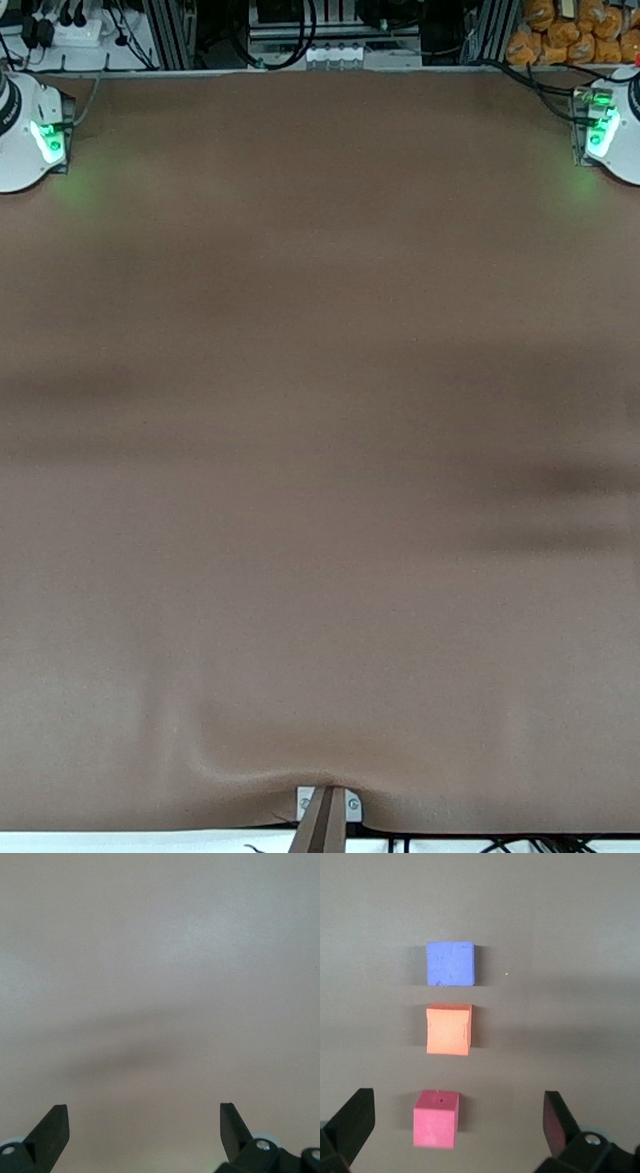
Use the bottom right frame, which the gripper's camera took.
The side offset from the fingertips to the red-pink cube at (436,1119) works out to 0.050 meters to the left.
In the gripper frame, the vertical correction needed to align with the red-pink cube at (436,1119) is 0.135 meters down.
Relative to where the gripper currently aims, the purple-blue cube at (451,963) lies 0.025 meters to the left and 0.088 meters up.
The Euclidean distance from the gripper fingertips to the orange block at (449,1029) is 0.236 meters.
